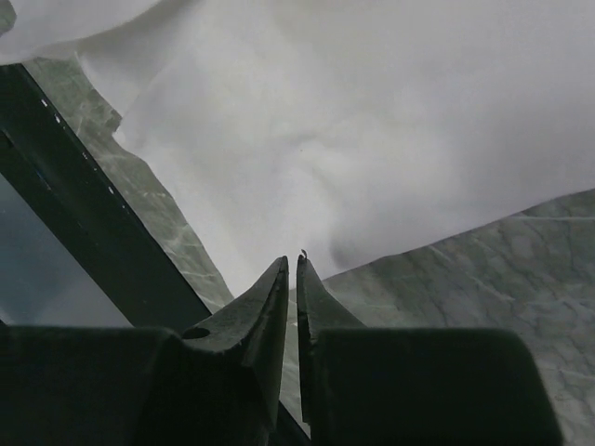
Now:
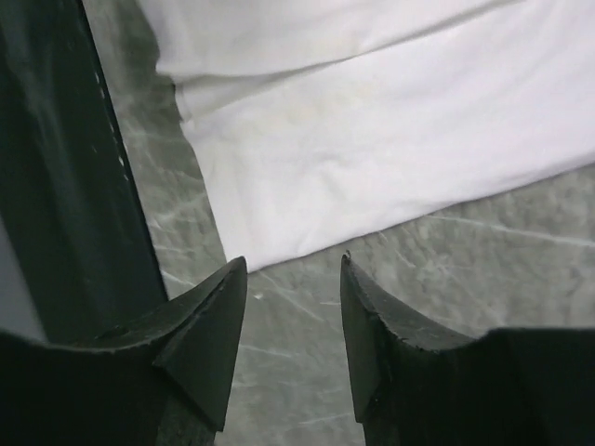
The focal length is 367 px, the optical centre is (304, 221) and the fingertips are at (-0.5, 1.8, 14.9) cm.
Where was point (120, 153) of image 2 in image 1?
[107, 183]
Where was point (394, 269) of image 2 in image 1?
[474, 303]
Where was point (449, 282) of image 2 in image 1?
[591, 326]
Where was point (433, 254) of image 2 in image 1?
[550, 281]
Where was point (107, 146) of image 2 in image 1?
[94, 178]
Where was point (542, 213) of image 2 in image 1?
out of view
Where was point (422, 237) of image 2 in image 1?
[520, 254]
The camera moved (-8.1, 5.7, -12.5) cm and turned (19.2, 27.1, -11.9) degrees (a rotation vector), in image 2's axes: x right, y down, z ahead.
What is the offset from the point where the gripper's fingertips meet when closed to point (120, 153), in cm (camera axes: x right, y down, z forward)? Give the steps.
In image 1: (107, 183)
Lens distortion: small
Corrected for the turn = (107, 183) rotated by (-19.2, -27.1, 11.9) degrees = (-219, 235)
Shift in x = -219 - 120 = -339 px
Pixels from centre = -219 - 304 = -523 px
Depth = (focal length * move right - pixels from centre * move ahead) / shift = (367 * (-8.1) - (-523) * (-12.5)) / (-339) = (-2972.7 - 6537.5) / (-339) = -9510.2 / (-339) = 28.1 cm
Right of the camera: about -14.3 cm
Down from the camera: about -5.2 cm
From the fingertips = (right, down, depth) - fingertips = (-14.3, -5.2, 28.1) - (-0.5, 1.8, 14.9) = (-13.8, -7.0, 13.2) cm
Between the fingers? no
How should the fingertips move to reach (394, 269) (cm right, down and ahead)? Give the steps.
In image 1: (474, 303)
Lens distortion: small
Corrected for the turn = (474, 303) rotated by (-19.2, -27.1, 11.9) degrees = (265, 453)
Shift in y = 453 - 269 = 184 px
Pixels from centre = 453 - 221 = 232 px
Depth = (focal length * move down - pixels from centre * move ahead) / shift = (367 * 5.7 - 232 * (-12.5)) / 184 = (2091.9 - (-2900)) / 184 = 4991.9 / 184 = 27.1 cm
Right of the camera = (x - centre x) * depth / focal length = (394 - 304) * 27.1 / 367 = 6.6 cm
Down from the camera = (y - centre y) * depth / focal length = (269 - 221) * 27.1 / 367 = 3.5 cm
From the fingertips = (right, down, depth) - fingertips = (6.6, 3.5, 27.1) - (-0.5, 1.8, 14.9) = (7.1, 1.7, 12.2) cm
Between the fingers? no
